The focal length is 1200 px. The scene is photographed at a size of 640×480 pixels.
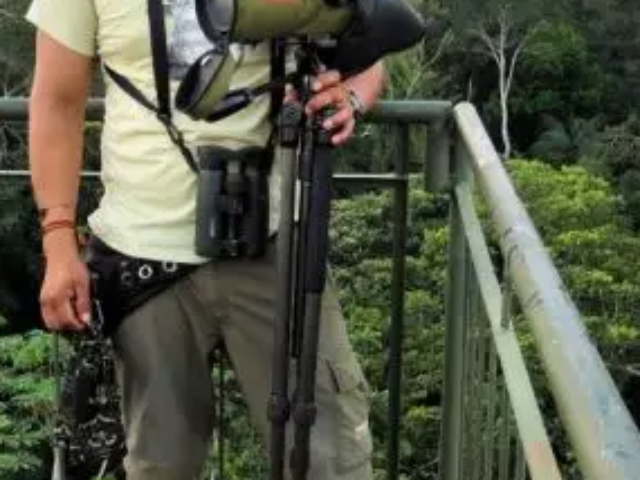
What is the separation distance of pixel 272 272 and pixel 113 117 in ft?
1.09

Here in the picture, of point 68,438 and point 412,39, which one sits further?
point 68,438

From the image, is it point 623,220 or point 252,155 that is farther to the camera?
point 623,220

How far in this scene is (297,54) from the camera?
152cm

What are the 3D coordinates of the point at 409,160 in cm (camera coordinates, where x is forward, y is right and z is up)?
(219, 16, 15)

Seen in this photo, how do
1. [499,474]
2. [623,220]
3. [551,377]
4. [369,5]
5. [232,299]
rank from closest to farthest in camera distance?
[551,377] → [499,474] → [369,5] → [232,299] → [623,220]

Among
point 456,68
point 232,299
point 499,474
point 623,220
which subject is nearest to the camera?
point 499,474

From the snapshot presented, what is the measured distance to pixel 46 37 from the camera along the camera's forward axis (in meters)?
1.75

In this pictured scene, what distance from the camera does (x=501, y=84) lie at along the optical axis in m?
28.1

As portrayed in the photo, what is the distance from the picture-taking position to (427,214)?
14730 millimetres

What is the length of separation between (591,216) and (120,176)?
13.7 m

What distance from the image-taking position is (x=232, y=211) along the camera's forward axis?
1.67 metres

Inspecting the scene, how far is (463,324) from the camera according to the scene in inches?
79.9

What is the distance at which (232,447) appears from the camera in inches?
437

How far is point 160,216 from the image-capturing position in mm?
1750

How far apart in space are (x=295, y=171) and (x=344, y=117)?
0.09 m

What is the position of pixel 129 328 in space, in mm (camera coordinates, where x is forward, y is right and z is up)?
(1814, -290, -134)

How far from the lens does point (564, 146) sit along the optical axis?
1058 inches

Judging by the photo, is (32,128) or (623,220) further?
(623,220)

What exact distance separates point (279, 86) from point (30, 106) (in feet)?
1.75

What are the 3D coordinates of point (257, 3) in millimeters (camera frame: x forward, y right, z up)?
(1415, -75, 281)

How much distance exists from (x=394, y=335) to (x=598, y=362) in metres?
1.37

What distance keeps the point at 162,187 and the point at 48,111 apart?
0.73 ft
